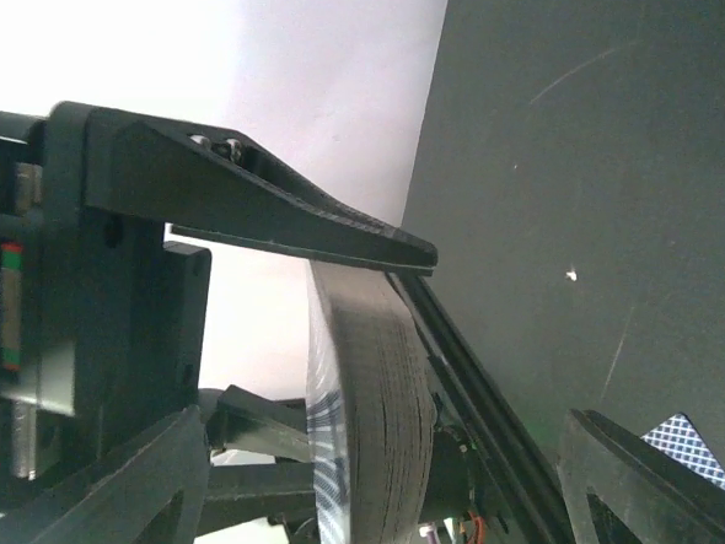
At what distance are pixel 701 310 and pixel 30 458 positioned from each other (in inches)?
9.41

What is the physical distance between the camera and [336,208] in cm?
12.4

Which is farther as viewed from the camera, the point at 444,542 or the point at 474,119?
the point at 444,542

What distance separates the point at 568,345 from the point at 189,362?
0.717 feet

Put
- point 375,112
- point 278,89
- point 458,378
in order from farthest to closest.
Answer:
point 375,112 → point 278,89 → point 458,378

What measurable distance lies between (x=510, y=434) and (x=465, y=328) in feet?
0.307

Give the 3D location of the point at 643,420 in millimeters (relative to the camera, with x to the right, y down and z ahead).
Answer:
(135, 71, 227)

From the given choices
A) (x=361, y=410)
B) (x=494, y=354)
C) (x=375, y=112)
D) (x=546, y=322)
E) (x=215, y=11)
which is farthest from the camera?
(x=375, y=112)

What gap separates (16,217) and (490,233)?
303 mm

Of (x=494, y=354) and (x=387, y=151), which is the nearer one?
(x=494, y=354)

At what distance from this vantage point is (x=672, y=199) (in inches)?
8.31

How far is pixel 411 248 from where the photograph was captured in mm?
115

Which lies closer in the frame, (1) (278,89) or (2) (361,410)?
(2) (361,410)

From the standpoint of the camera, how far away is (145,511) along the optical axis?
0.238 ft

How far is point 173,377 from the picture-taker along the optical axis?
13.1cm

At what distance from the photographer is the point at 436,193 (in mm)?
440

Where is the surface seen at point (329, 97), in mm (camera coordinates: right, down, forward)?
(-35, -187, 513)

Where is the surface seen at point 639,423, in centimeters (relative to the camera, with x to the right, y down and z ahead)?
(13.4, 7.3, 23.0)

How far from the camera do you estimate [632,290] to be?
0.765 ft

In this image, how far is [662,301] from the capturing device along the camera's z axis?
217 mm

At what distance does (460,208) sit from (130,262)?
0.319m

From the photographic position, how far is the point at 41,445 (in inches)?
4.51

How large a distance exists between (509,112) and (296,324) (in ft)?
1.407
